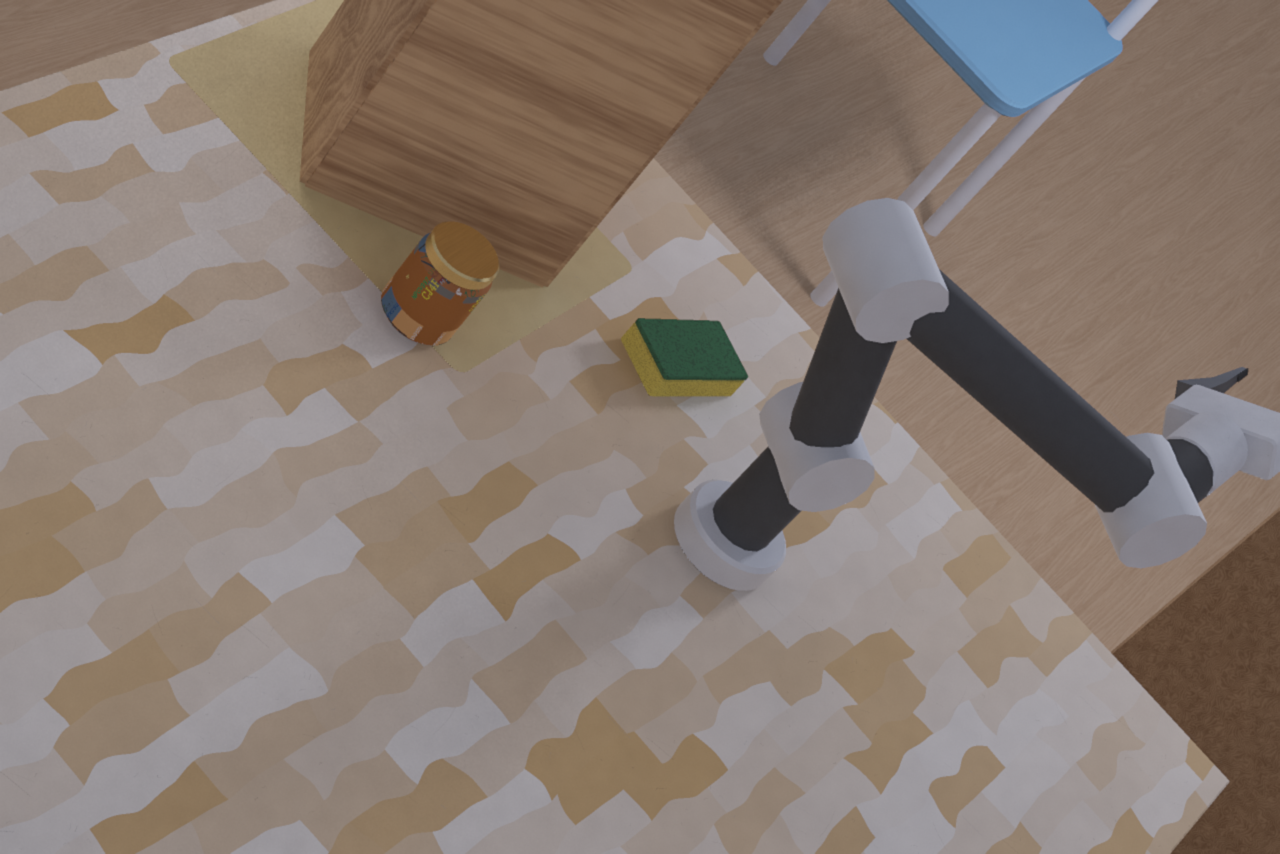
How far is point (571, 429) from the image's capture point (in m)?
2.544

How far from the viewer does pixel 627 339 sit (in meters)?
2.659

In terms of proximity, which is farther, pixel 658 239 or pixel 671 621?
pixel 658 239

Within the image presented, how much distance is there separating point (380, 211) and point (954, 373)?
1.943 feet

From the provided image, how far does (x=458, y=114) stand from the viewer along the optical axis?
2491 millimetres

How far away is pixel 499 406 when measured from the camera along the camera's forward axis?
250.8 cm

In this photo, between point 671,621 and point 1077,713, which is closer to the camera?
point 671,621

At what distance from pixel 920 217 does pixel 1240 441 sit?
1.965 meters

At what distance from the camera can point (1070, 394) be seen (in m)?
2.339

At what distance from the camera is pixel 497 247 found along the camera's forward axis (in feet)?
8.566

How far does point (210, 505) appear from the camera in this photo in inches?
87.90

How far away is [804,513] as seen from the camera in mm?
2661

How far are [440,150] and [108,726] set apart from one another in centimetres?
70.8

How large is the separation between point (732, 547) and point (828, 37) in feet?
7.340

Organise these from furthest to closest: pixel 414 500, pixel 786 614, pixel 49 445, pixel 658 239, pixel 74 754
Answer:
pixel 658 239, pixel 786 614, pixel 414 500, pixel 49 445, pixel 74 754

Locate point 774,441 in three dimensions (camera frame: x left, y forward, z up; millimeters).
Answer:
(-119, 2453, -13)

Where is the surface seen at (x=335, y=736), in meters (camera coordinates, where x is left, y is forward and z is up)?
(0.237, 2.154, -0.241)
